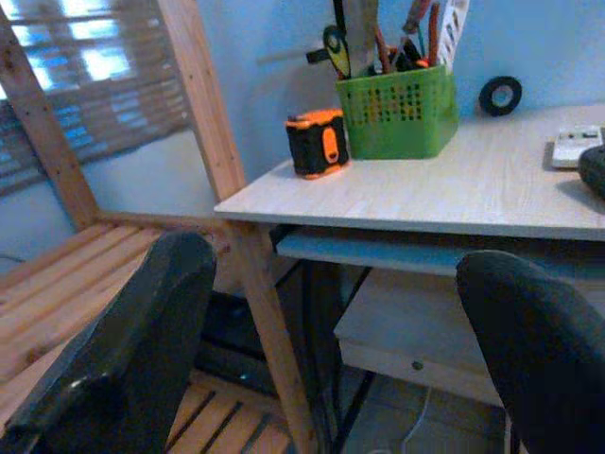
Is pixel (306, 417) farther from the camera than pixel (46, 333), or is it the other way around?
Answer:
pixel (306, 417)
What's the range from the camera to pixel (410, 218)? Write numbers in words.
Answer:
forty centimetres
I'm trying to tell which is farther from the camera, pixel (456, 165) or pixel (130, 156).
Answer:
pixel (130, 156)
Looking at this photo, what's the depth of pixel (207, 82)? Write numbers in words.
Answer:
fifty-two centimetres
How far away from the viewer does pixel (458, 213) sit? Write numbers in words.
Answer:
thirty-nine centimetres
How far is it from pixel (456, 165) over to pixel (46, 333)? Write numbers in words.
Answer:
fifty-eight centimetres
